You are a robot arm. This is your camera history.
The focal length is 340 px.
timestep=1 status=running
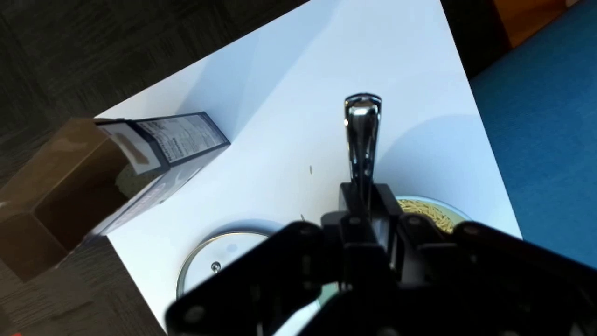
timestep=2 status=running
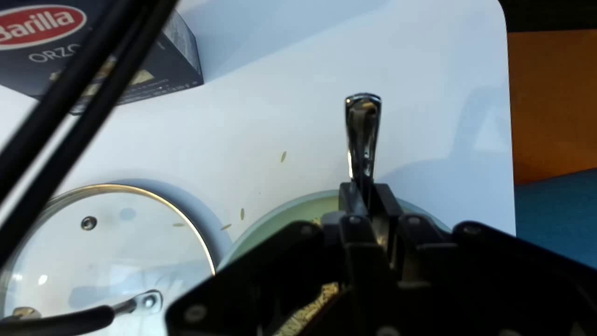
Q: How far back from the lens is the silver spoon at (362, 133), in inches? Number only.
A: 6.2
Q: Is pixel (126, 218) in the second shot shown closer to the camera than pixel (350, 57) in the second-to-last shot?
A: Yes
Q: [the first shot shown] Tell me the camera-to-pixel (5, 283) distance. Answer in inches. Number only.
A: 47.7
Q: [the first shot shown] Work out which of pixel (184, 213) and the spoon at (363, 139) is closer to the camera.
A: spoon at (363, 139)
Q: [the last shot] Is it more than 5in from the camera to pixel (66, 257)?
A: Yes
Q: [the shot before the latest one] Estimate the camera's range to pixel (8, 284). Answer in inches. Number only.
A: 47.7
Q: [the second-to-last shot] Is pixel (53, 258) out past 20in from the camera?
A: No
